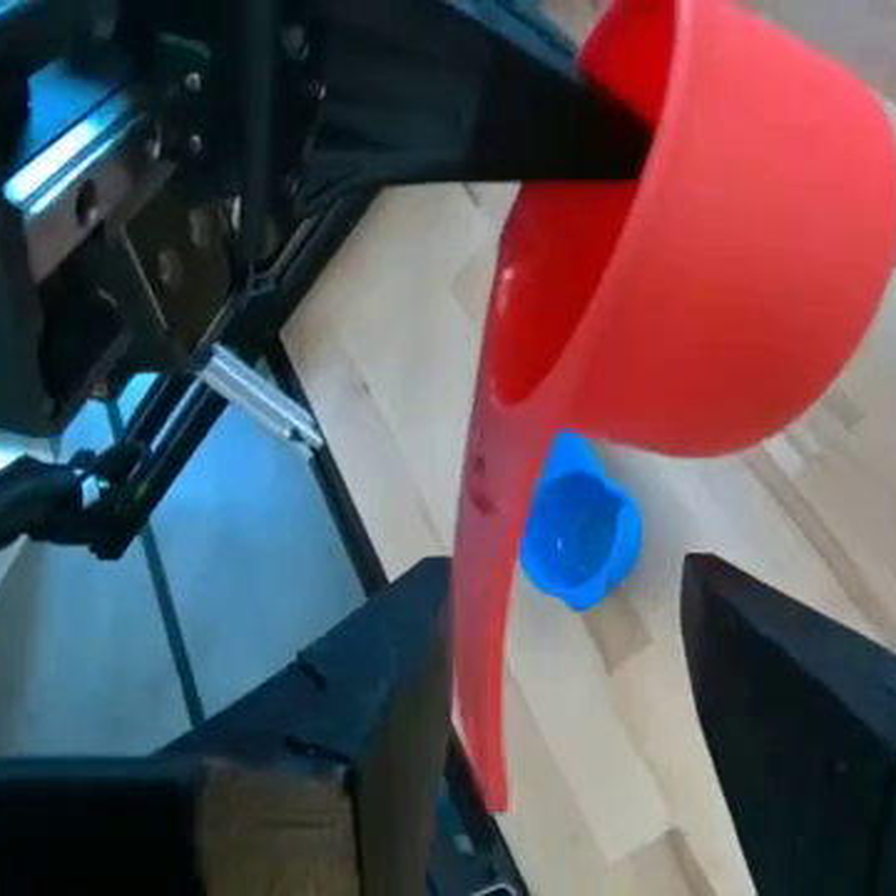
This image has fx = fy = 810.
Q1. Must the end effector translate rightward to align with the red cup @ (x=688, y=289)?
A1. yes

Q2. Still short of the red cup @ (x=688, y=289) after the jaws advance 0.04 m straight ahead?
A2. no

